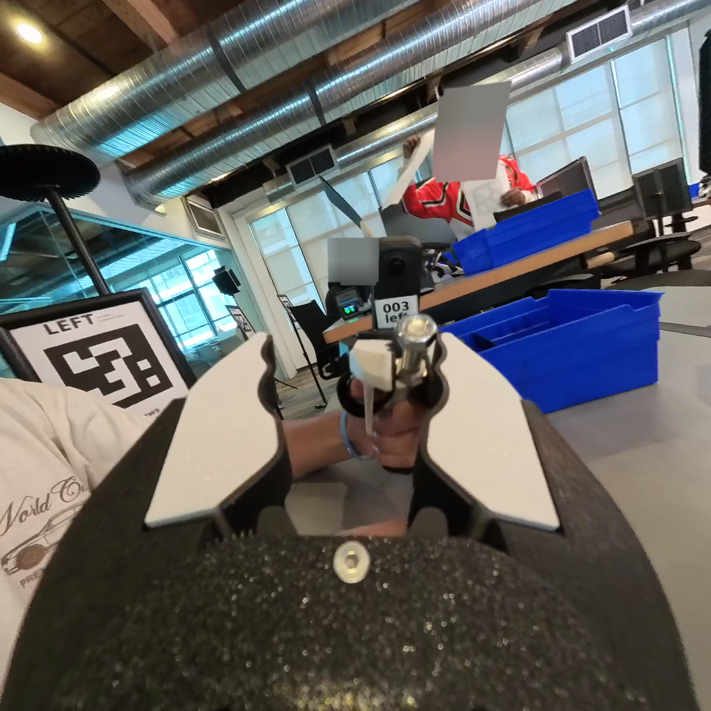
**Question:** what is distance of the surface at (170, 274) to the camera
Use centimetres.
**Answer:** 478.2 cm

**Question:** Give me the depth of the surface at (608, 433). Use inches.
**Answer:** 11.4 in

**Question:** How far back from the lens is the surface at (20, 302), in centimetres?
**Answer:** 384.3 cm

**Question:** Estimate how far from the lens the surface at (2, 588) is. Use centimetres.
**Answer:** 24.7 cm

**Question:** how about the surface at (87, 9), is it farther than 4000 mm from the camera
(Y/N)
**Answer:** N

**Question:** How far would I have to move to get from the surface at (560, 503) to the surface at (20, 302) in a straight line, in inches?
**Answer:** 228.7 in

